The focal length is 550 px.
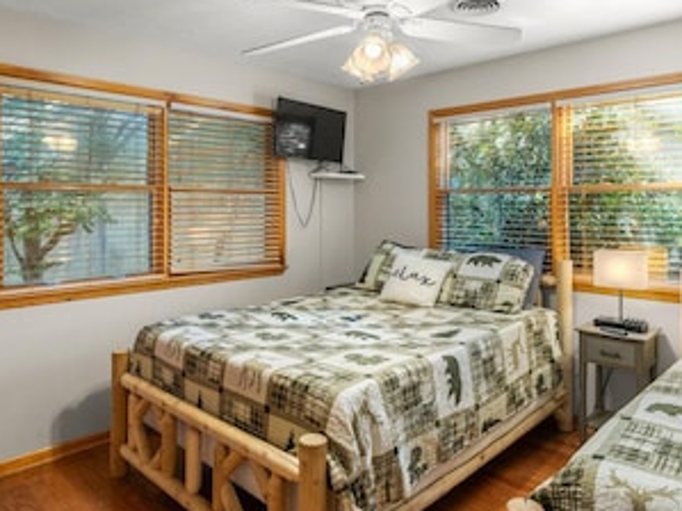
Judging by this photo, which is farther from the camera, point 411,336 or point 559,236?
point 559,236

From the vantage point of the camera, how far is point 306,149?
412 centimetres

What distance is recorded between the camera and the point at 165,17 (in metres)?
2.90

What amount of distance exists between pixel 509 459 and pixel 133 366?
6.64 ft

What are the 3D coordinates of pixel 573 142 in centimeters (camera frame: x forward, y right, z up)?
(341, 147, 73)

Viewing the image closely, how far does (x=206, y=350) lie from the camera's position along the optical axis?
2389 millimetres

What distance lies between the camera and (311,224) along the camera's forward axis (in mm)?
4402

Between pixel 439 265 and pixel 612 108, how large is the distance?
55.6 inches

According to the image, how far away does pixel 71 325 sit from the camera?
124 inches

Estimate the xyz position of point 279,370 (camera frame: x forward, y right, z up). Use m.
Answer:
(2.13, -0.23, -0.42)

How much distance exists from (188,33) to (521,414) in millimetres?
2828

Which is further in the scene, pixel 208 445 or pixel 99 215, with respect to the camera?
pixel 99 215

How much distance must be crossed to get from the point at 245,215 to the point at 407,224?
1258mm

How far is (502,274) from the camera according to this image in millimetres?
3295

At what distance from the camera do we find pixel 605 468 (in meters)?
1.42

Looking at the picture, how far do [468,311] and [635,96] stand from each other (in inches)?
62.0

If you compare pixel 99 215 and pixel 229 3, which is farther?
pixel 99 215

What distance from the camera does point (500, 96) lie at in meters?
3.70

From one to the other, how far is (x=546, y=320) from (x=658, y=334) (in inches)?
23.1

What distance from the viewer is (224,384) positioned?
2.25 metres

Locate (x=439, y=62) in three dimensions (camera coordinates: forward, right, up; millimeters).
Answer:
(3765, 693, 1374)
